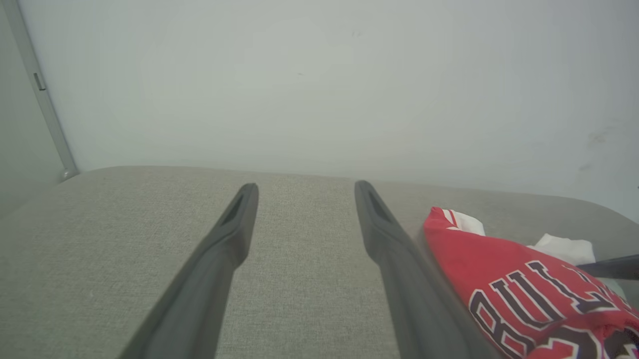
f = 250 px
The Euclidean distance from the garment at column 524, row 278 to pixel column 132, row 167 measures 56.9cm.
The garment at column 524, row 278 is at a depth of 19.4cm.
The photo places pixel column 546, row 41 at a depth of 52.2cm.
